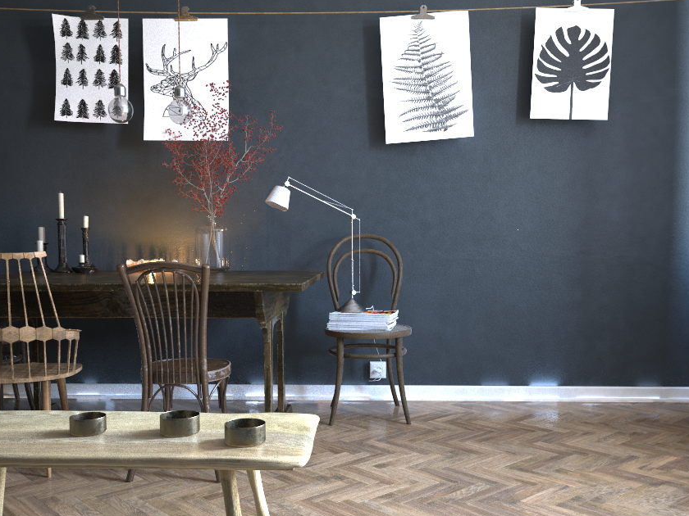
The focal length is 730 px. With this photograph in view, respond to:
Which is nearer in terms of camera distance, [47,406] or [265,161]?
[47,406]

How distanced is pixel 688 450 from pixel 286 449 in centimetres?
242

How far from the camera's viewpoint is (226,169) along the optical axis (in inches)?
147

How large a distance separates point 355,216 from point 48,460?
2.61 metres

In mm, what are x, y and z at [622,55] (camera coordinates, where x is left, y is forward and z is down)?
(-1488, 3908, -1084)

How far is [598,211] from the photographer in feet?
12.9

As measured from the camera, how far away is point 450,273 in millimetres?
3991

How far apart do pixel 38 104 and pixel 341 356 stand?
2.22m

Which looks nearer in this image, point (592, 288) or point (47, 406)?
point (47, 406)

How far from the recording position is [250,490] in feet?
8.42

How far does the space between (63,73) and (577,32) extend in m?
2.73

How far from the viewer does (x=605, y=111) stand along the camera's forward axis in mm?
3816

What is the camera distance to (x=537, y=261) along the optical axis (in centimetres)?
396

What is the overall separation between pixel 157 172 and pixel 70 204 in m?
0.53

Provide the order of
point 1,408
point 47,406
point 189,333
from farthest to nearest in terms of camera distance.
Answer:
point 189,333 > point 1,408 > point 47,406

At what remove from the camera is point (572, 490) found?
2.54 m

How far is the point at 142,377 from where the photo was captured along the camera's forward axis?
268cm

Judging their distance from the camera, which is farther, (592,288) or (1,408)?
(592,288)

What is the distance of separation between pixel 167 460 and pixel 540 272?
123 inches

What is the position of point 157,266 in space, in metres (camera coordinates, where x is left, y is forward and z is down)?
(0.65, 2.55, 0.03)

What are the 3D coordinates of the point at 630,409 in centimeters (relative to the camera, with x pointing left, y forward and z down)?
(-149, 373, 79)

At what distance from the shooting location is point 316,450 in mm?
3055

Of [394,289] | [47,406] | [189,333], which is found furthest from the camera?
[189,333]
